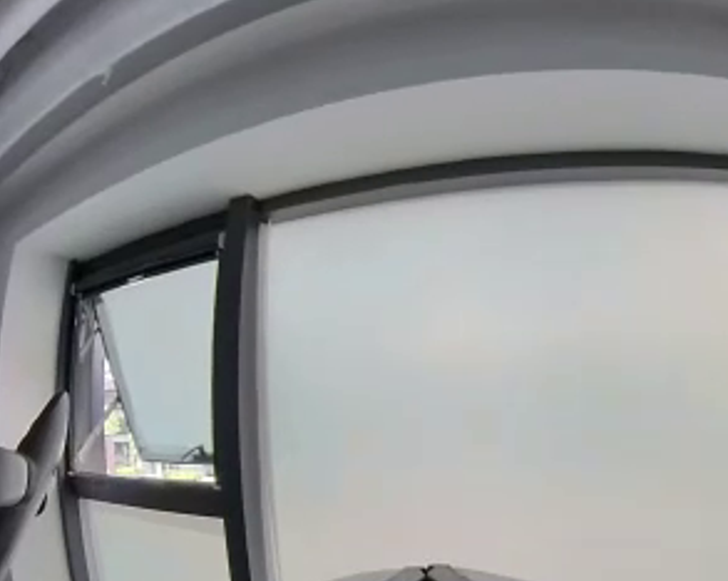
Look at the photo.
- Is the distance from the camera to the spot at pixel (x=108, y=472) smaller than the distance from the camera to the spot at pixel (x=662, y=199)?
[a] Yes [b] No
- [b] No
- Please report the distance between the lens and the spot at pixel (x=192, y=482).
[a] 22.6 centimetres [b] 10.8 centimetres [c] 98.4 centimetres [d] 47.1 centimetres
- [c] 98.4 centimetres
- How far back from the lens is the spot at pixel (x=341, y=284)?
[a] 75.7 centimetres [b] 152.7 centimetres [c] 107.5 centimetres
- [c] 107.5 centimetres
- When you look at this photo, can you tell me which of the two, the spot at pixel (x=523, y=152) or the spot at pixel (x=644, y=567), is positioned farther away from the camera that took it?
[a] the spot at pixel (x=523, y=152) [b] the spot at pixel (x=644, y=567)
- [a] the spot at pixel (x=523, y=152)
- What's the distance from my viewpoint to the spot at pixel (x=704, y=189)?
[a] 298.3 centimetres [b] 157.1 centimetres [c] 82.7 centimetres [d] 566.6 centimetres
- [c] 82.7 centimetres
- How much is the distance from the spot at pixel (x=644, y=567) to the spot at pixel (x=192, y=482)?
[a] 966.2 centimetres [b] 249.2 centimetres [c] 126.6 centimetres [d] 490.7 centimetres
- [c] 126.6 centimetres
